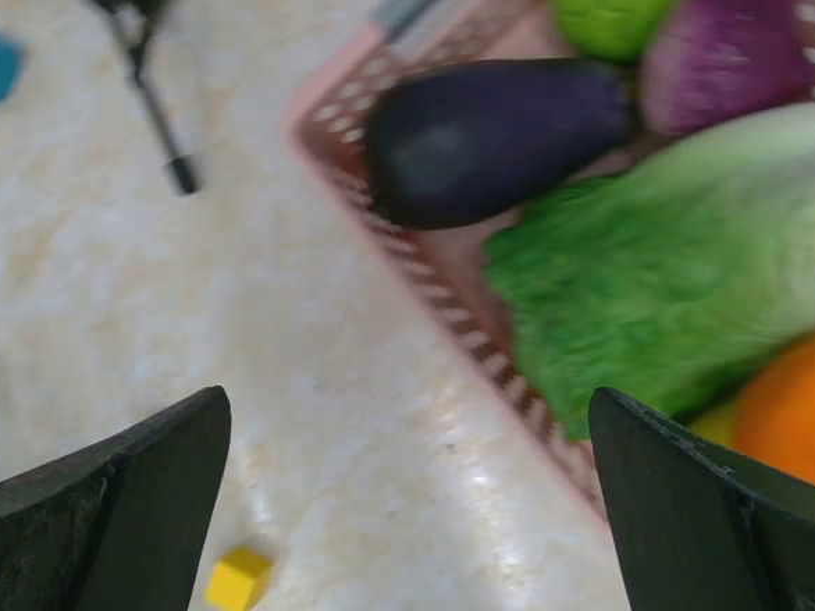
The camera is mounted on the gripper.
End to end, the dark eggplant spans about twelve centimetres.
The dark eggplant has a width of seven centimetres.
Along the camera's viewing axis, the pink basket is twenty-seven centimetres out.
